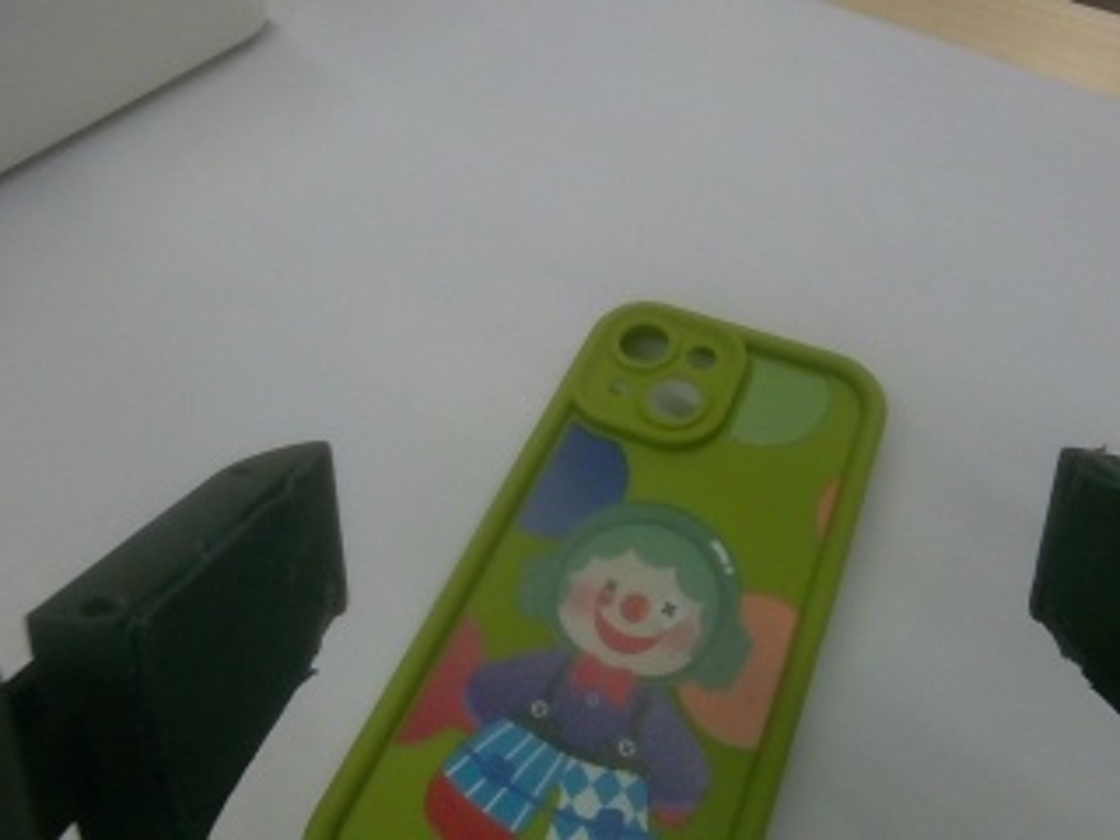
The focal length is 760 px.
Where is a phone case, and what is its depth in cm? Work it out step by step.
Location: (586, 712)
Endpoints: (464, 564), (813, 667)
Apparent size = √((813 - 464)² + (667 - 564)²) = 364 px
True size ≈ 7.5 cm
Distance = focal length · true size / apparent size = 760 · 7.5 / 364 = 15.7 cm
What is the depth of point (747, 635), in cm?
15.3
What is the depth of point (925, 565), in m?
0.170
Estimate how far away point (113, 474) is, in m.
0.193
